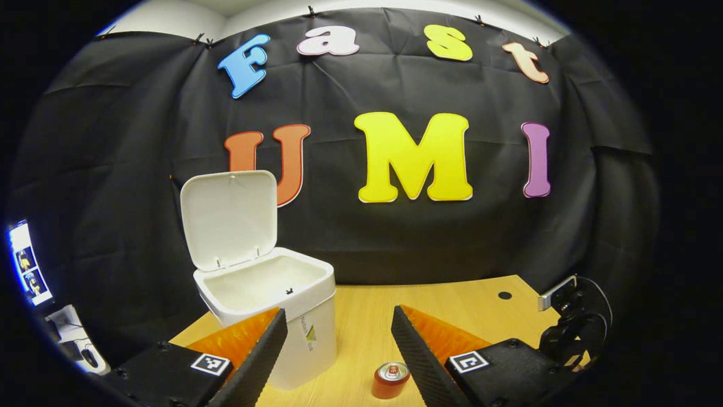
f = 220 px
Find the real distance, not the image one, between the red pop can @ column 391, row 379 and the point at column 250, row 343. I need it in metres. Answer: 0.307 m
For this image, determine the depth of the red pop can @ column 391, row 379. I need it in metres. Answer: 0.239 m
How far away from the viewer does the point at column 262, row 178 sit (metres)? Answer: 0.372 m
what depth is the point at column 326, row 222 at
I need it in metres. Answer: 0.649 m
